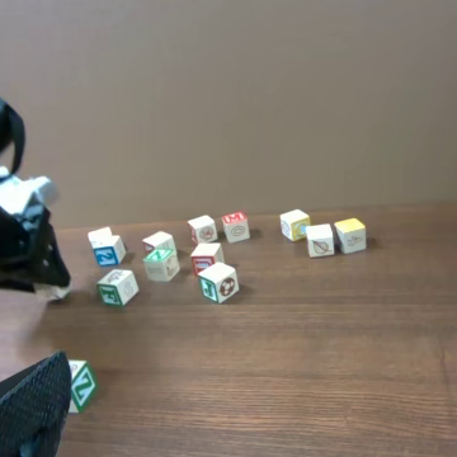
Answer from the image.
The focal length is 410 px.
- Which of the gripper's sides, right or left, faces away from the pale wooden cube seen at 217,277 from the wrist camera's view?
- right
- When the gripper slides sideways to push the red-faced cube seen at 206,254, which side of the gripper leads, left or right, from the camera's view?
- left
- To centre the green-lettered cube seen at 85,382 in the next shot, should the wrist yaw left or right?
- left
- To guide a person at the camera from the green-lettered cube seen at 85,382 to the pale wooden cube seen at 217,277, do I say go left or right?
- right
